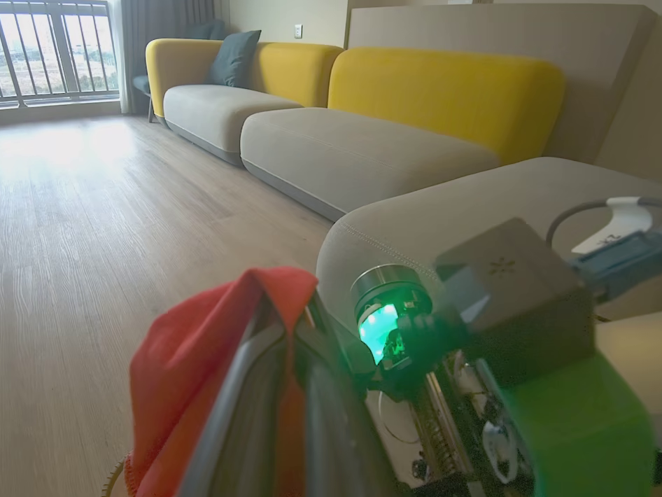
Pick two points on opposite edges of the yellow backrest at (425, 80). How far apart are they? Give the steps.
True span ≈ 112.4 cm
Endpoints: (342, 53), (553, 122)
Apparent span = √((553 - 342)² + (122 - 53)²) = 222 px
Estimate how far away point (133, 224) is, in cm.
140.8
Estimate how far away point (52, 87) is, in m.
3.139
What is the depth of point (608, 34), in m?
1.324
